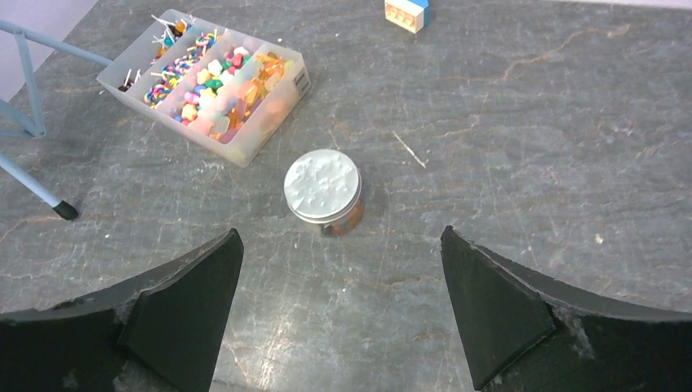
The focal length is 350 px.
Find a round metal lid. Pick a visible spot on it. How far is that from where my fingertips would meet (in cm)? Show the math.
Where the fingertips would meet: pixel (340, 237), depth ≈ 15.0 cm
Round metal lid: pixel (323, 181), depth ≈ 37.2 cm
Ahead = object depth - fingertip depth = 37.2 - 15.0 = 22.2 cm
Right of the fingertips ≈ -2.0 cm
Down from the fingertips ≈ -3.3 cm
Straight-line distance = √(ahead² + right² + down²) = √(22.2² + (-2.0)² + (-3.3)²) = 22.5 cm
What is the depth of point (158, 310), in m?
0.082
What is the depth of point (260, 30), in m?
0.609
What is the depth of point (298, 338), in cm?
37.5
